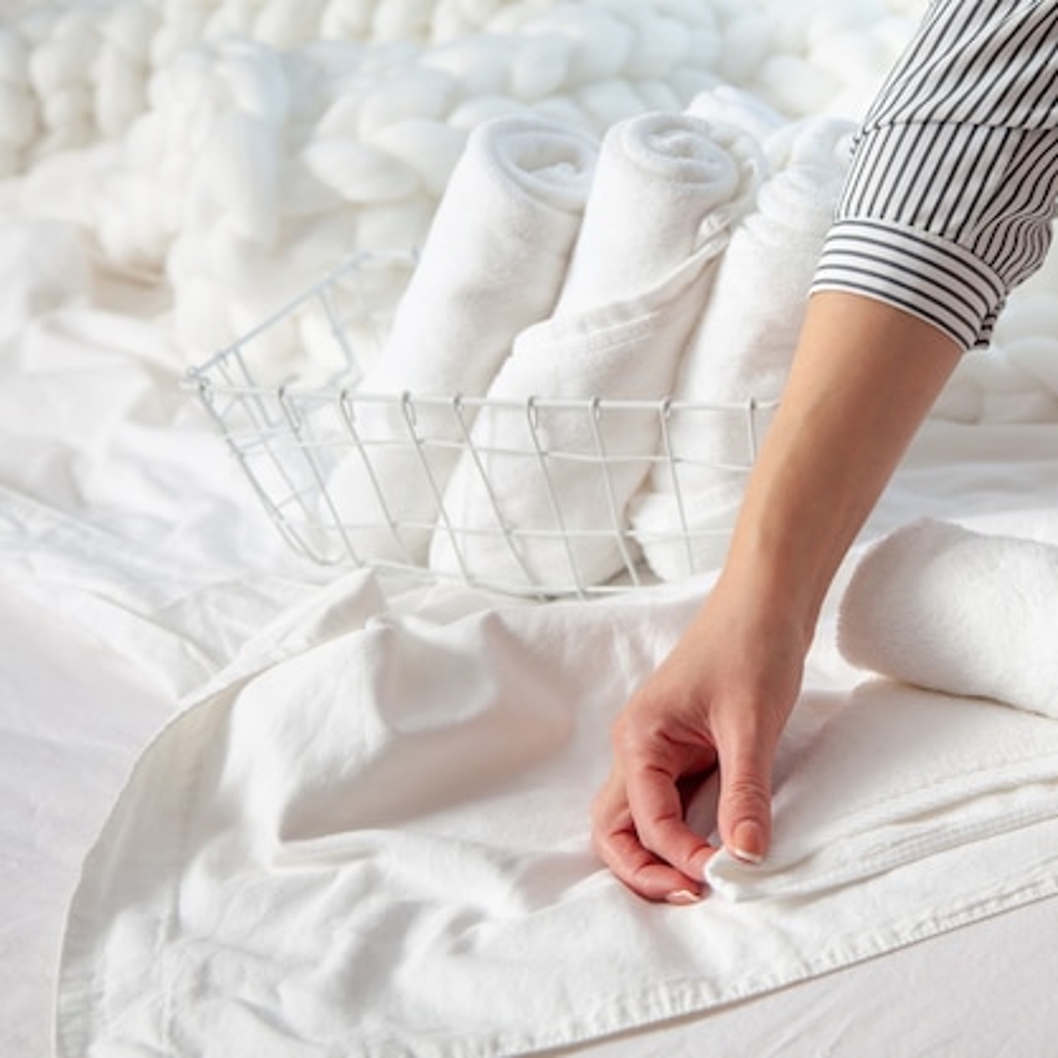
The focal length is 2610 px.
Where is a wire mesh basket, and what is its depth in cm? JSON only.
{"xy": [470, 460], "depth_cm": 144.3}
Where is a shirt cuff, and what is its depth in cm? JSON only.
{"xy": [914, 277], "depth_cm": 128.3}
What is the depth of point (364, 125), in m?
1.717
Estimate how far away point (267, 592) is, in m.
1.457
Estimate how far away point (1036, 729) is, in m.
1.195
